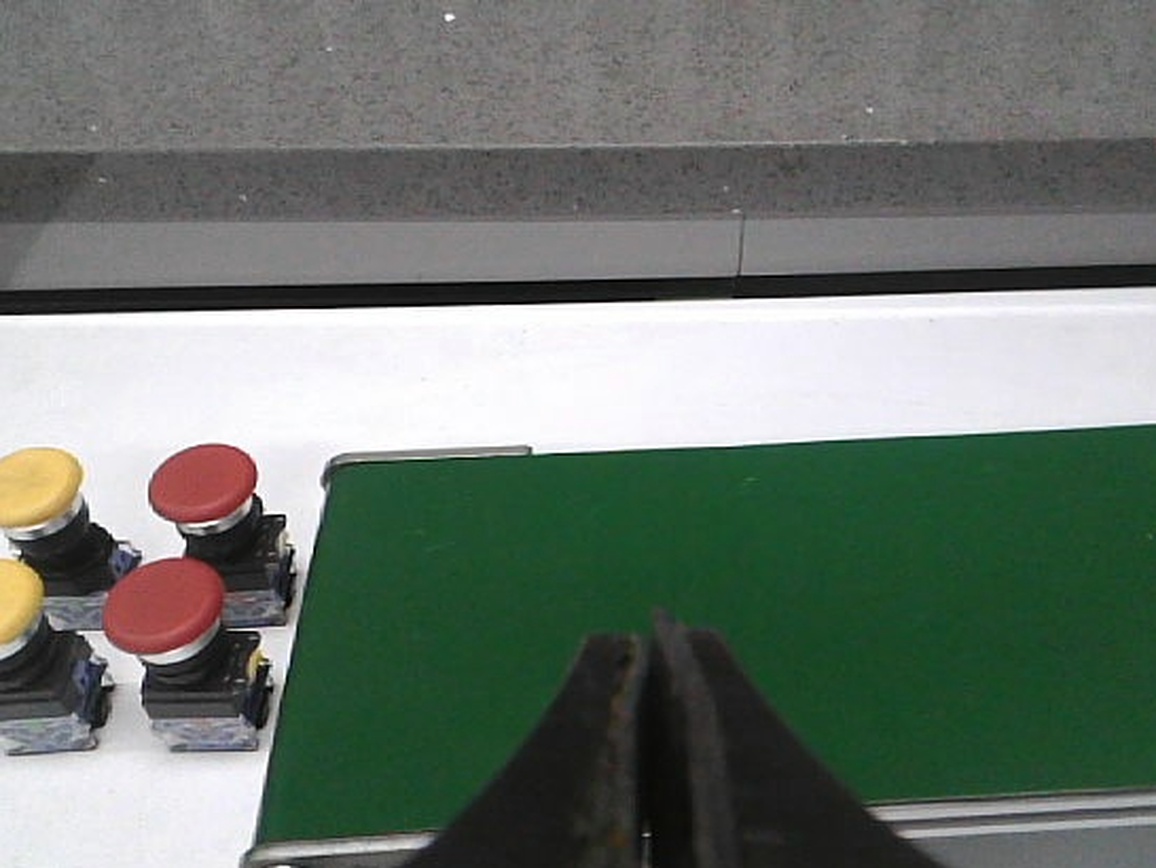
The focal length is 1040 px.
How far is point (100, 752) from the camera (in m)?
0.382
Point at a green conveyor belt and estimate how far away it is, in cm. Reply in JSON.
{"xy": [1068, 608], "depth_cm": 34.7}
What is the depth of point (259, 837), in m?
0.292
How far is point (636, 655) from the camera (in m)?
0.110
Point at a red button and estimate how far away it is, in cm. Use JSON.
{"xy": [206, 481], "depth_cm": 37.9}
